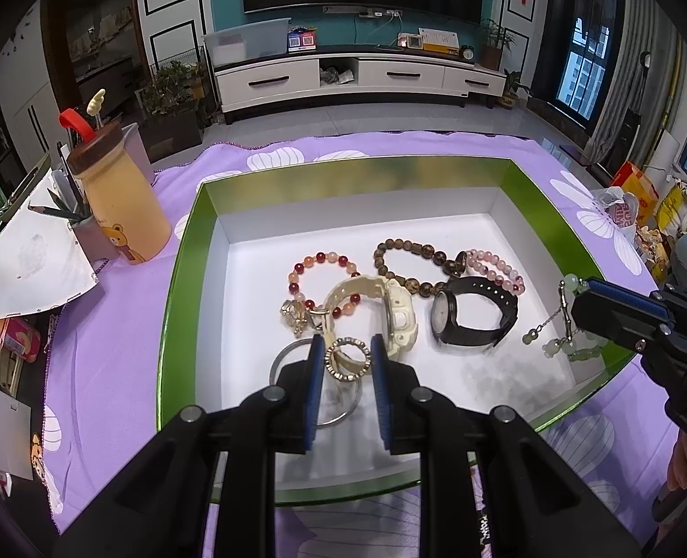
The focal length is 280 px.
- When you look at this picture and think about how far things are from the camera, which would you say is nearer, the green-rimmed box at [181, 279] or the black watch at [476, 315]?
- the green-rimmed box
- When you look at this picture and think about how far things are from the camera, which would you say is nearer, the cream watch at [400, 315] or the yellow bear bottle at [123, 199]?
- the cream watch
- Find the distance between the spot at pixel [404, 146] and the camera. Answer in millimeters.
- Roughly 346 millimeters.
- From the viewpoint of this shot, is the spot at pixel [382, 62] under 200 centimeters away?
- yes
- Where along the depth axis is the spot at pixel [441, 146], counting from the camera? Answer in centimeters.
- The camera is 35.2 centimeters from the spot at pixel [441, 146].
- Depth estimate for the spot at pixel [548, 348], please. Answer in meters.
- It's 0.093 meters away.
